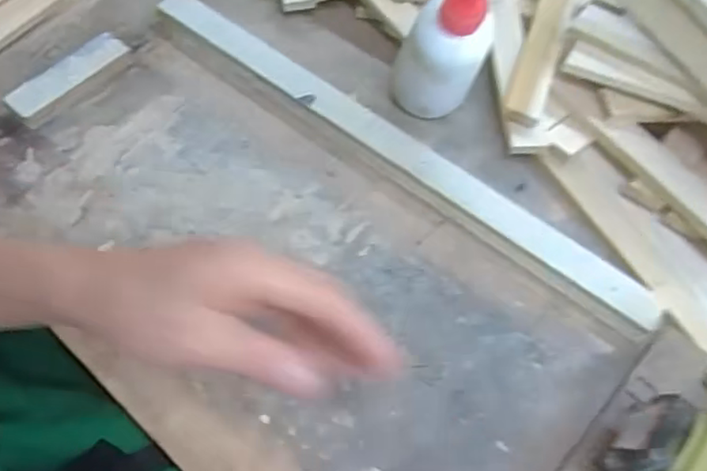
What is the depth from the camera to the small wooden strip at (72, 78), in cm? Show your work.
Opposite edges: (14, 112), (117, 38)
True size across the view ≈ 10.5 cm
Apparent size = √((117 − 14)² + (112 − 38)²) = 127 px
Focal length ≈ 620 px
Depth = focal length × true size / apparent size = 620 × 10.5 / 127 = 51.3 cm
